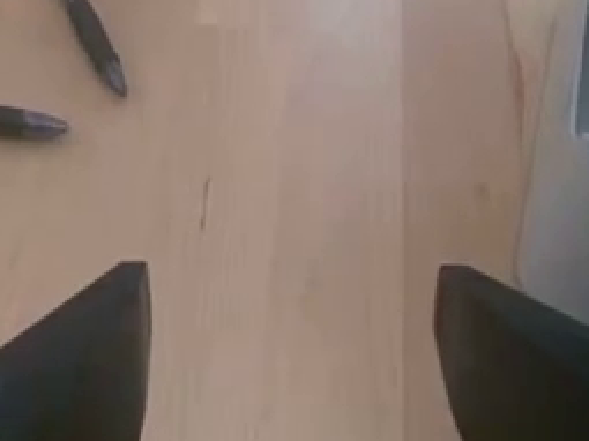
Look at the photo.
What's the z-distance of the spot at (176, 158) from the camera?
The spot at (176, 158) sits about 29.2 centimetres away.
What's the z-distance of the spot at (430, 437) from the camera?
The spot at (430, 437) sits about 24.5 centimetres away.
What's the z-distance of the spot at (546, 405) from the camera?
The spot at (546, 405) sits about 8.0 centimetres away.
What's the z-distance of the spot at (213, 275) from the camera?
The spot at (213, 275) sits about 26.6 centimetres away.
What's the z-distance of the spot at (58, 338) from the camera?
The spot at (58, 338) sits about 7.6 centimetres away.
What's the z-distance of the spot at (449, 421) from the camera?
The spot at (449, 421) sits about 24.9 centimetres away.
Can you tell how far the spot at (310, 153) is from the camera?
30.1 centimetres or so.
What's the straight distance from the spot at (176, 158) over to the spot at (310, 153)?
Best guess: 5.3 centimetres.
